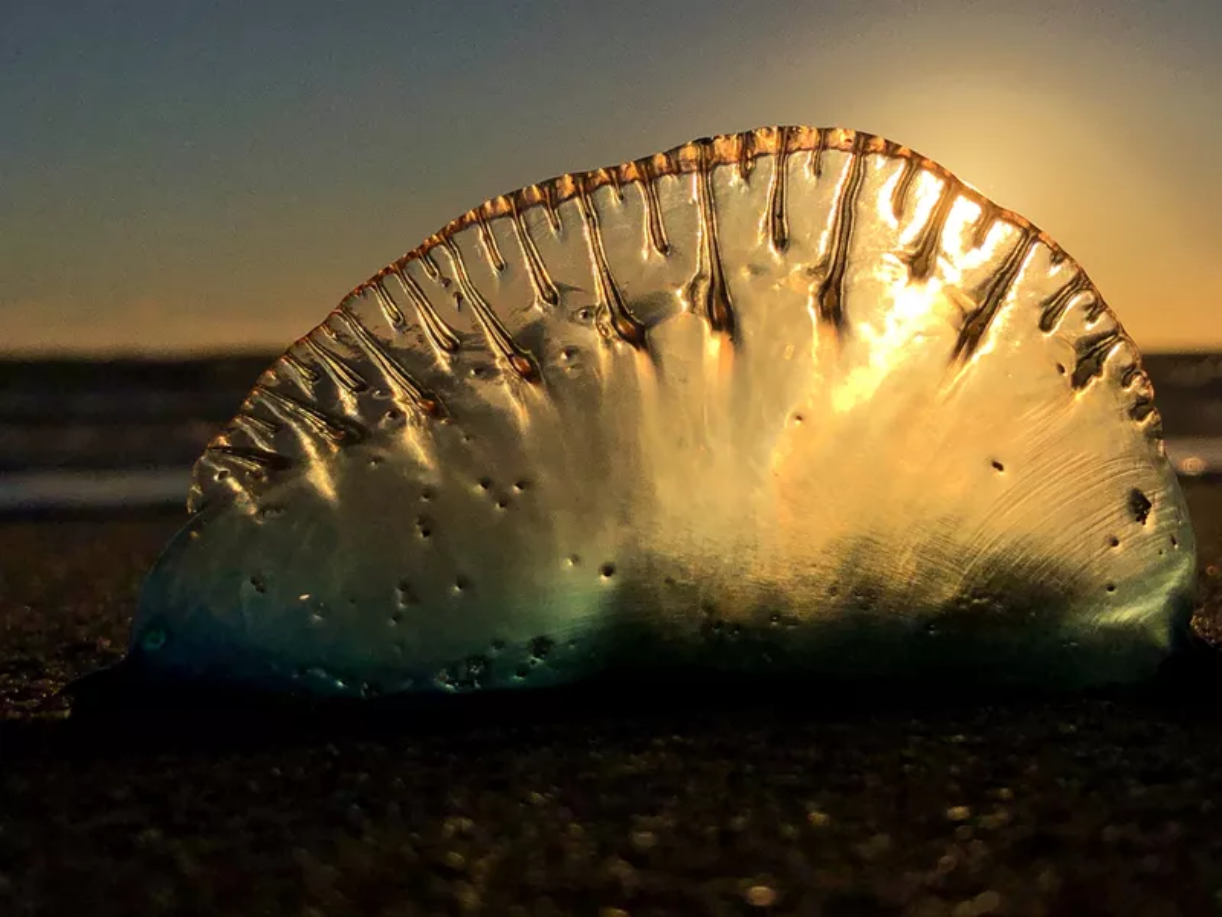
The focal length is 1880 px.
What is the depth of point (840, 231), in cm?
25.9
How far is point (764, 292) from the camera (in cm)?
25.8
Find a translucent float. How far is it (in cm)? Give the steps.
Pixel: (695, 448)
Edge pixels: (191, 494), (1154, 410)
Size in pixels = sqrt((1154 - 191)^2 + (494 - 410)^2) = 967 px
Actual size: about 13.3 cm
Depth = focal length * actual size / size in pixels = 1880 * 13.3 / 967 = 25.9 cm
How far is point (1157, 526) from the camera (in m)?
0.26
